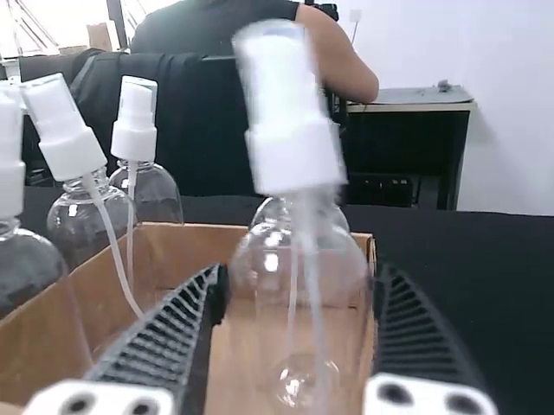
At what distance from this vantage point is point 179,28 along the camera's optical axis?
2.561 feet

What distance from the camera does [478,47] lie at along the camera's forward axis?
1443mm

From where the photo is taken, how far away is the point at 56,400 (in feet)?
0.240

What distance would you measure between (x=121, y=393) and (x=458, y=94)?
1.661 metres

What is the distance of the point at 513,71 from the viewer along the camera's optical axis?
4.554 feet

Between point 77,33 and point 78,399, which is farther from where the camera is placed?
point 77,33

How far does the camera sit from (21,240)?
141 millimetres

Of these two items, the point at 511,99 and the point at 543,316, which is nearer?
the point at 543,316

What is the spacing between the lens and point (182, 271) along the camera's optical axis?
0.830 ft

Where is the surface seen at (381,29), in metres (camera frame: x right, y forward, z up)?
(0.455, 1.641, 0.725)

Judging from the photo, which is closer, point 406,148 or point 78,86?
point 78,86

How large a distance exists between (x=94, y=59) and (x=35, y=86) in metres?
0.562

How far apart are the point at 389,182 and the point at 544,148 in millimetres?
544

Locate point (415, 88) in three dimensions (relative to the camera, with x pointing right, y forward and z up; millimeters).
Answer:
(592, 1621, 475)

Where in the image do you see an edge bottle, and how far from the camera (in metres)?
(15, 251), 0.139 metres

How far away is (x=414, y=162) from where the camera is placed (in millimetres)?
1560

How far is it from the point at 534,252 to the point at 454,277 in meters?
0.074

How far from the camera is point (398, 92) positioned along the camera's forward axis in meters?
1.610
